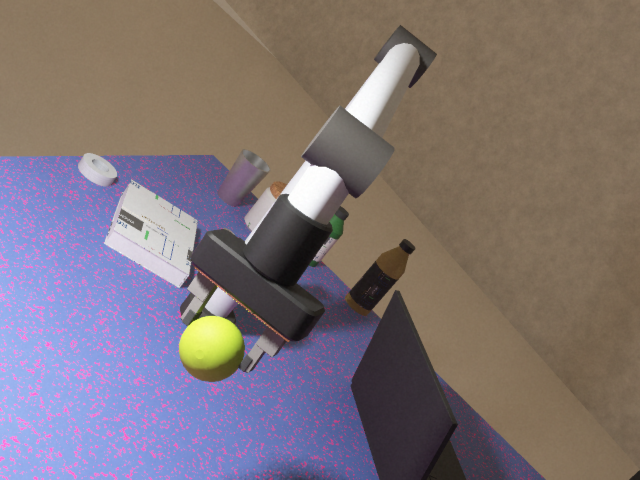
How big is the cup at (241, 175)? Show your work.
True size ≈ 11.1 cm
Endpoints: (221, 197), (259, 157)
Size in pixels = √((259 − 221)² + (197 − 157)²) = 55 px
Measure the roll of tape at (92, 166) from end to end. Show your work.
True size ≈ 6.2 cm
Endpoints: (81, 159), (113, 180)
Size in pixels = √((113 − 81)² + (180 − 159)²) = 38 px
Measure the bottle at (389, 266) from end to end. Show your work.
True size ≈ 17.3 cm
Endpoints: (353, 309), (410, 242)
Size in pixels = √((410 − 353)² + (309 − 242)²) = 88 px
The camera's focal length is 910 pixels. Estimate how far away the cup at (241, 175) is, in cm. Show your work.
Depth = focal length × true size / size in pixels = 910 × 11.1 / 55 = 183.7 cm
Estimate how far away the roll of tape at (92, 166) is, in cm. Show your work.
Depth = focal length × true size / size in pixels = 910 × 6.2 / 38 = 148.5 cm
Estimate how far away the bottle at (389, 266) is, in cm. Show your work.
Depth = focal length × true size / size in pixels = 910 × 17.3 / 88 = 178.9 cm
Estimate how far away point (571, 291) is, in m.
4.921
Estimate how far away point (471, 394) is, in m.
3.915
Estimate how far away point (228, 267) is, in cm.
89.7
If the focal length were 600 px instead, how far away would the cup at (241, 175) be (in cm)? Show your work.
Depth = focal length × true size / size in pixels = 600 × 11.1 / 55 = 121.1 cm
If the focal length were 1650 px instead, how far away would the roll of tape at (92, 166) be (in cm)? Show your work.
Depth = focal length × true size / size in pixels = 1650 × 6.2 / 38 = 269.2 cm
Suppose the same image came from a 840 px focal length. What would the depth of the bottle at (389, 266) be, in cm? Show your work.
Depth = focal length × true size / size in pixels = 840 × 17.3 / 88 = 165.1 cm
